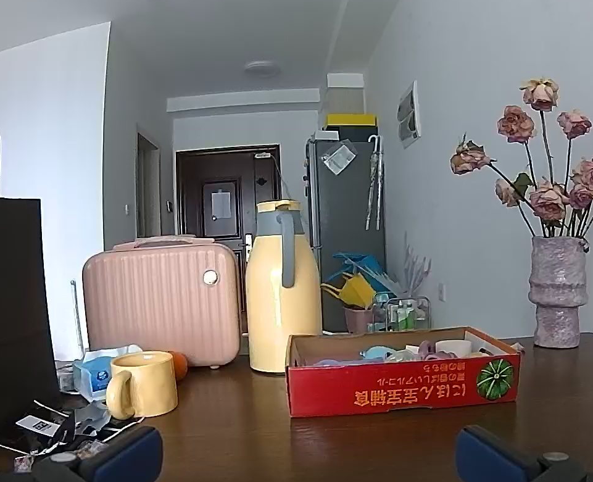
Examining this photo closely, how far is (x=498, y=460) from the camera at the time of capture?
0.340ft

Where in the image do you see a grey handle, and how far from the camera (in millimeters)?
[288, 258], 772 millimeters

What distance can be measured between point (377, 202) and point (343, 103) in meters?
1.19

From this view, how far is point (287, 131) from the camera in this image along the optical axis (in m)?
5.23

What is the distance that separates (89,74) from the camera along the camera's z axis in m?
2.93

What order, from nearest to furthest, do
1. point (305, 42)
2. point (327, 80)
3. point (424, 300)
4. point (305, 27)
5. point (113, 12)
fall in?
1. point (424, 300)
2. point (113, 12)
3. point (305, 27)
4. point (305, 42)
5. point (327, 80)

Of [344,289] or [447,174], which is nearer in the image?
[447,174]

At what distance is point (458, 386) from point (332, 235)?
9.665ft

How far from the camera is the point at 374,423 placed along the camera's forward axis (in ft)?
1.76

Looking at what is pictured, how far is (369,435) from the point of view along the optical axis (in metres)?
0.50

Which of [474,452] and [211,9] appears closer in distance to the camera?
[474,452]

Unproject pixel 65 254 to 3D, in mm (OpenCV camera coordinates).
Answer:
(-1584, 45, 2893)

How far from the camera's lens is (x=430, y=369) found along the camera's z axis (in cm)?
57.1

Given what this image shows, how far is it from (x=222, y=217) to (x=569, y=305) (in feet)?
15.11

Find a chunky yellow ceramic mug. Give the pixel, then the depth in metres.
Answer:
(142, 385), 0.590 metres

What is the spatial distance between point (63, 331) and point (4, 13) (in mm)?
2309

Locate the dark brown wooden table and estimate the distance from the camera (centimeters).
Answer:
(374, 458), 44.2 centimeters

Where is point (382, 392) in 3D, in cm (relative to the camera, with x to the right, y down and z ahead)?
(11.3, 19.6, 57.1)

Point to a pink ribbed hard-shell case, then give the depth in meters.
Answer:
(161,297), 0.829 meters

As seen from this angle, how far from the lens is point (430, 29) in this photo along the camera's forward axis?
7.250ft

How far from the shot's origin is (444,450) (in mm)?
446
